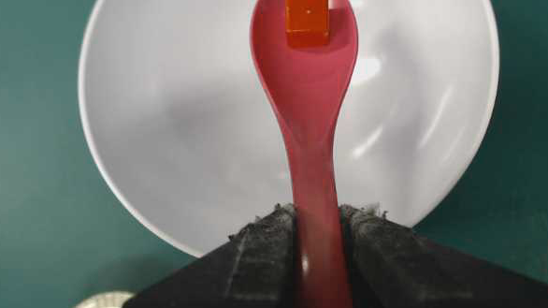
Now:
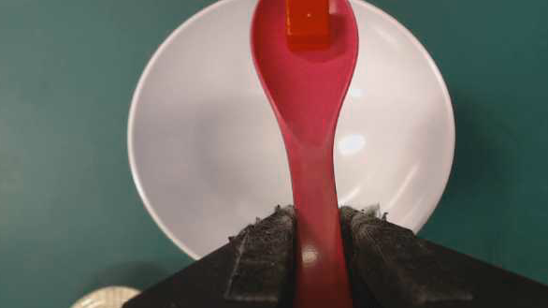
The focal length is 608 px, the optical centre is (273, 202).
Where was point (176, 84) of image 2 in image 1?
[135, 35]
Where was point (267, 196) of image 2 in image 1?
[274, 154]
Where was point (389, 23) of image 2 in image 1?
out of view
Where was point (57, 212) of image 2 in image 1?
[36, 211]
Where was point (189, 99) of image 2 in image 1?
[157, 52]
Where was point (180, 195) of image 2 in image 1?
[161, 171]
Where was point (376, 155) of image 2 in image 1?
[400, 82]
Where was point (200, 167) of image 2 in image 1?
[185, 132]
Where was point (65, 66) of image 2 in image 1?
[21, 41]
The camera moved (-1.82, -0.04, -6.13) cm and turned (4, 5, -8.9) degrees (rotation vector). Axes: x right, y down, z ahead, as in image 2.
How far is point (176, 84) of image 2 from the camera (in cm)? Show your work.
Match in image 1: (135, 35)
Lens distortion: small
Without the rotation = (135, 35) rotated by (-4, -5, 8.9) degrees = (106, 53)
Parallax in x = 106 - 176 = -70 px
Pixels from centre = 106 - 273 = -167 px
Depth = (focal length * move right - pixels from centre * move ahead) / parallax = (608 * (-1.82) - (-167) * (-6.13)) / (-70) = (-1106.56 - 1023.71) / (-70) = -2130.27 / (-70) = 30.4 cm
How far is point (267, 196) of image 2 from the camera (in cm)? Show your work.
Match in image 1: (274, 154)
Lens distortion: small
Without the rotation = (274, 154) rotated by (-4, -5, 8.9) degrees = (225, 193)
Parallax in x = 225 - 267 = -42 px
Pixels from centre = 225 - 273 = -48 px
Depth = (focal length * move right - pixels from centre * move ahead) / parallax = (608 * (-1.82) - (-48) * (-6.13)) / (-42) = (-1106.56 - 294.24) / (-42) = -1400.8 / (-42) = 33.4 cm
